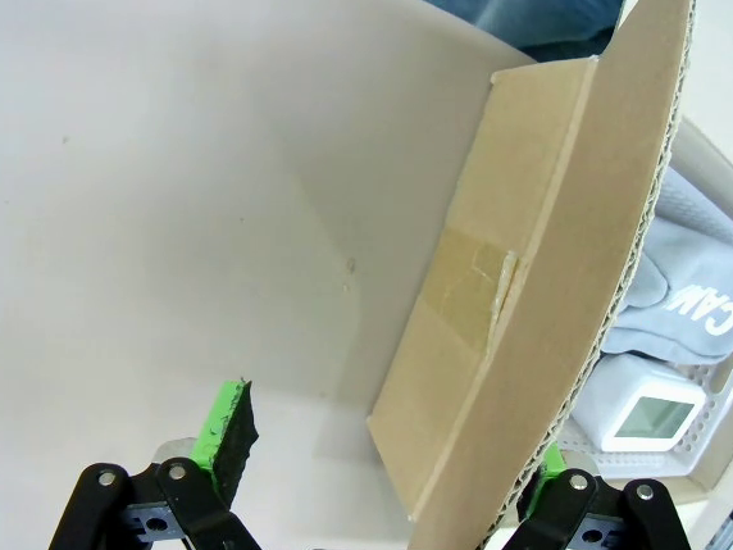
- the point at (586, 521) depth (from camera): 9 centimeters.
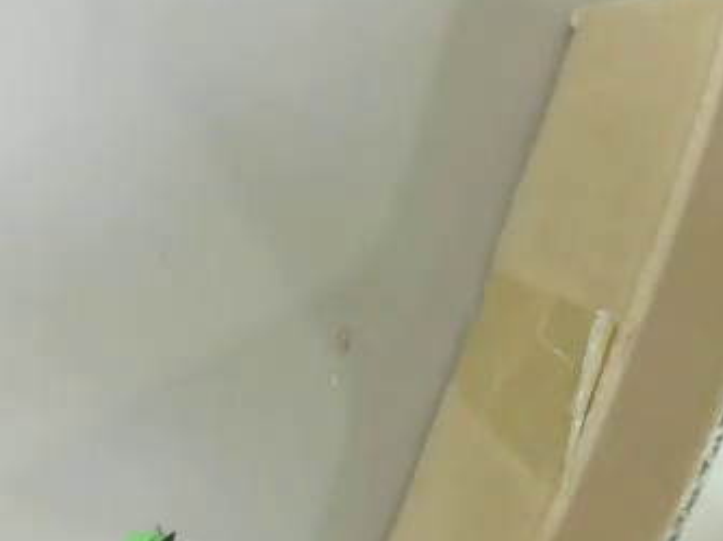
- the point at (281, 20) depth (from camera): 26 centimeters.
